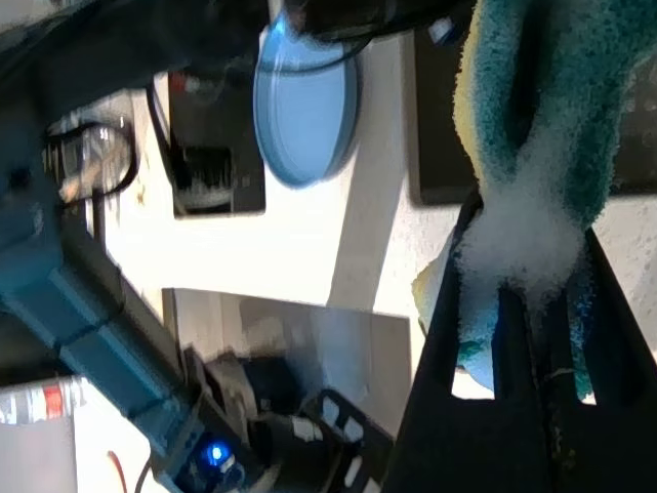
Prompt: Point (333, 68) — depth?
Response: Point (333, 68) has a depth from the camera of 0.685 m.

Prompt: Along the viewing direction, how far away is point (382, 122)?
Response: The camera sees point (382, 122) at a depth of 0.638 m.

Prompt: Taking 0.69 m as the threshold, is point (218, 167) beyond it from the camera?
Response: yep

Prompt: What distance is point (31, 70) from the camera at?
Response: Measured from the camera, point (31, 70) is 0.437 m away.

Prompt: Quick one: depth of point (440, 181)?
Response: The photo places point (440, 181) at a depth of 0.617 m.

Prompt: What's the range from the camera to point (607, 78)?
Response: Looking through the camera, point (607, 78) is about 0.094 m away.

